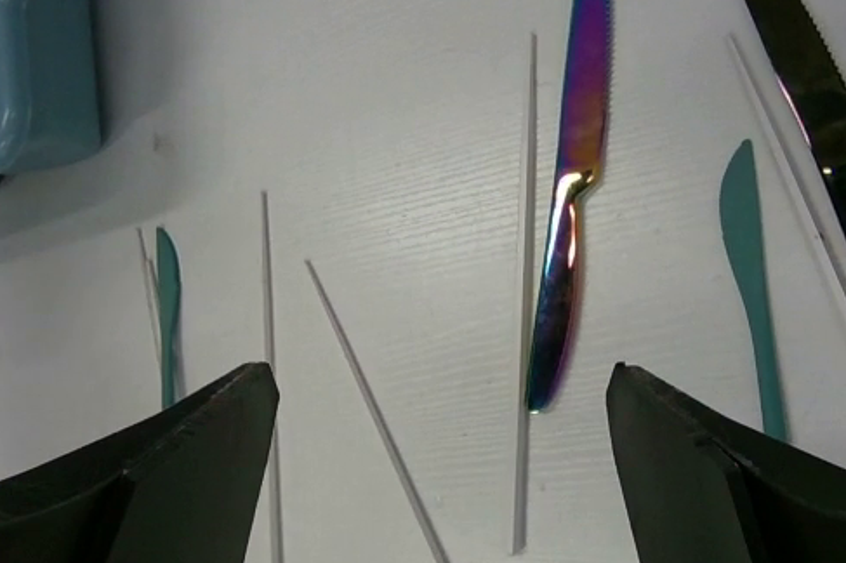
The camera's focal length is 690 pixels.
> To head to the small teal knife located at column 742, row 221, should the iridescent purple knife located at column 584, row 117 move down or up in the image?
down
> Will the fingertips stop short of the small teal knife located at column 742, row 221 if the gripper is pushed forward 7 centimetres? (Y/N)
Y
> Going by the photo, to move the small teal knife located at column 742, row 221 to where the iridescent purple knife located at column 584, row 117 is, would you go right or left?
left
